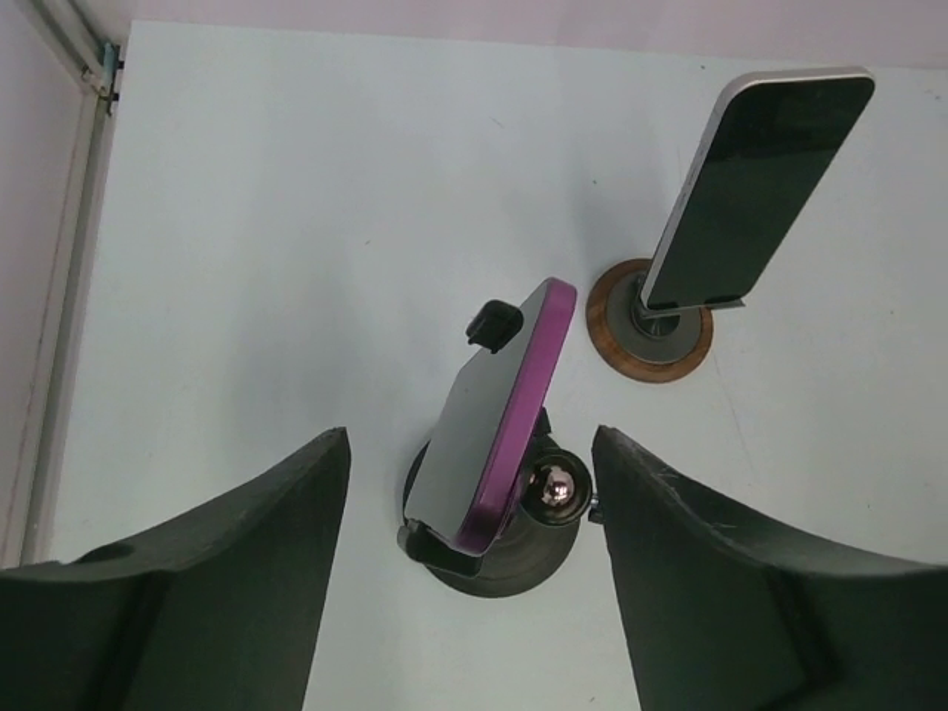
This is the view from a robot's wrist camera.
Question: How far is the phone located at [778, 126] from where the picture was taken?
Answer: Along the camera's viewing axis, the phone located at [778, 126] is 10.0 in out.

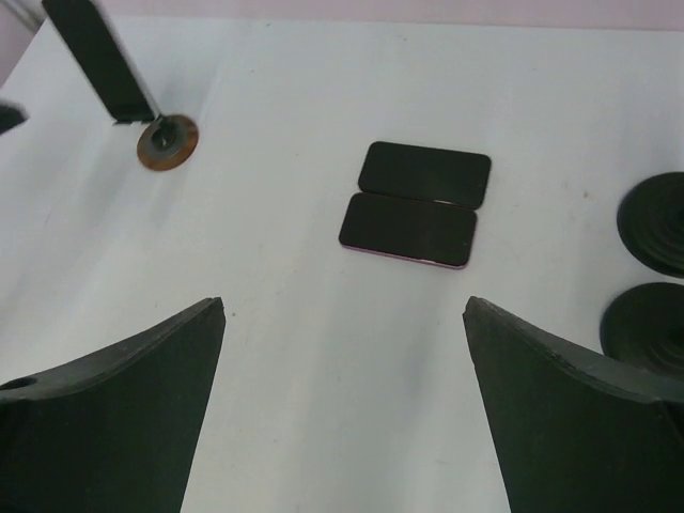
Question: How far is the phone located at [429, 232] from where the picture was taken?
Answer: Along the camera's viewing axis, the phone located at [429, 232] is 17.7 in out.

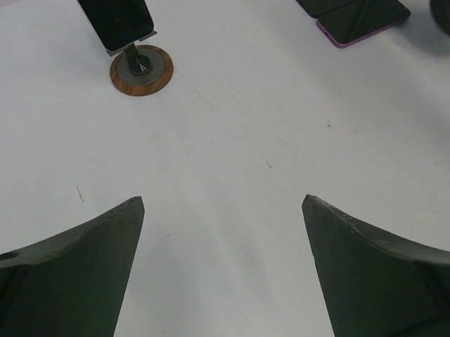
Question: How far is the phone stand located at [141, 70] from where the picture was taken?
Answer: Along the camera's viewing axis, the phone stand located at [141, 70] is 15.5 in out.

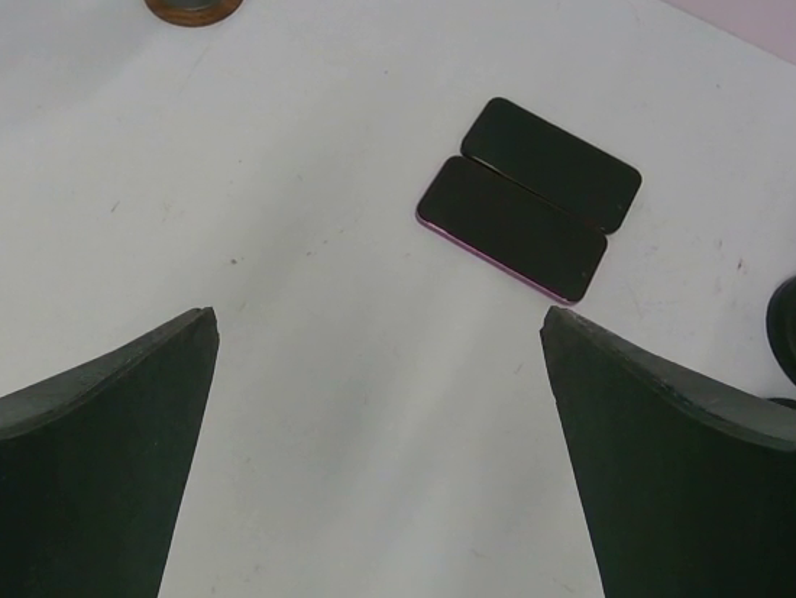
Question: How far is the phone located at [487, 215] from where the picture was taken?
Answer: Along the camera's viewing axis, the phone located at [487, 215] is 17.6 in out.

